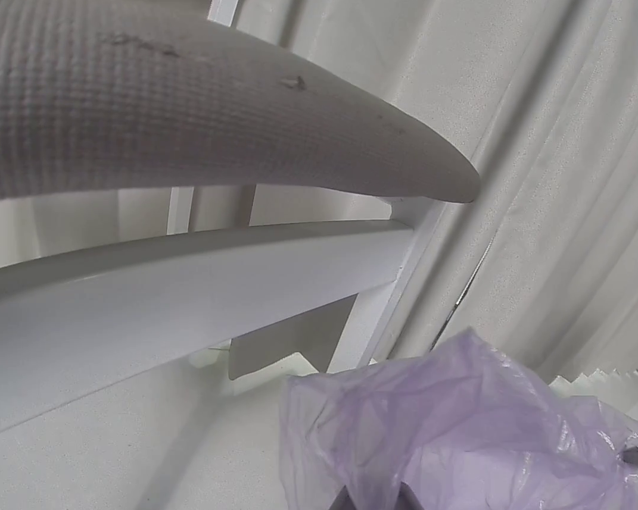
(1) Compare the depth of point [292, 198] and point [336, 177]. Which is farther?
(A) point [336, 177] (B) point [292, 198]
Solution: B
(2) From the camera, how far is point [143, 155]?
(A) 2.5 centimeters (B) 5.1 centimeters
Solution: B
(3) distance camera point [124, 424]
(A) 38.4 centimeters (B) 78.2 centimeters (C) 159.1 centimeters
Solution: A
